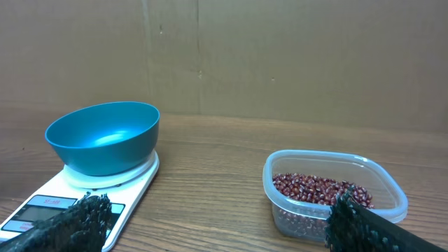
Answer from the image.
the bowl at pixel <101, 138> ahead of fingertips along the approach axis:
11.8 in.
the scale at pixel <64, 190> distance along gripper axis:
7.5 in.
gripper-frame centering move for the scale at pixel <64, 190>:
9.2 in to the left and 6.1 in down.
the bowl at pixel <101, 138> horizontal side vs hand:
Left.
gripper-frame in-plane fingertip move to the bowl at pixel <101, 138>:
8.9 in to the left and 5.0 in down.
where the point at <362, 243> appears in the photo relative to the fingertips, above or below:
Below.
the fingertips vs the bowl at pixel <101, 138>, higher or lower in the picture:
Lower.
